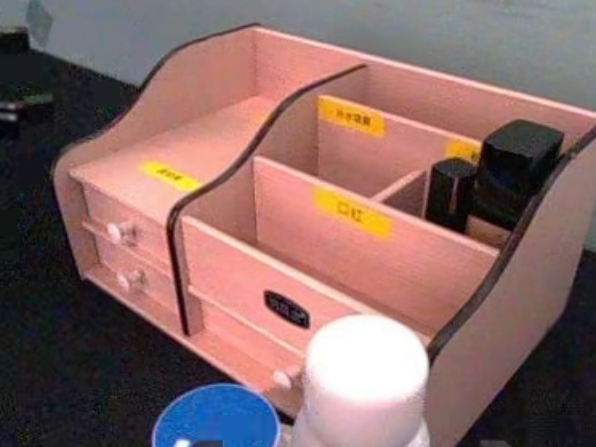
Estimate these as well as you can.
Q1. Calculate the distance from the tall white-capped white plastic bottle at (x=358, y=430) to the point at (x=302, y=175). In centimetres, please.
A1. Looks like 20.4 centimetres.

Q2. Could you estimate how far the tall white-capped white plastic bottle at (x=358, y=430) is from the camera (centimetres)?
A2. 16.9 centimetres, roughly.

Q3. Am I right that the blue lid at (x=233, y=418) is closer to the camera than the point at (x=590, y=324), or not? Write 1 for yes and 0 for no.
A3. 1

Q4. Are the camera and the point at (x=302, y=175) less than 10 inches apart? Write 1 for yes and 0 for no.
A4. 0

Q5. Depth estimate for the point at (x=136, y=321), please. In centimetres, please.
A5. Looks like 40.9 centimetres.

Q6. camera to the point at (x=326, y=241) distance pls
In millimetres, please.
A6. Somewhere near 358 millimetres.

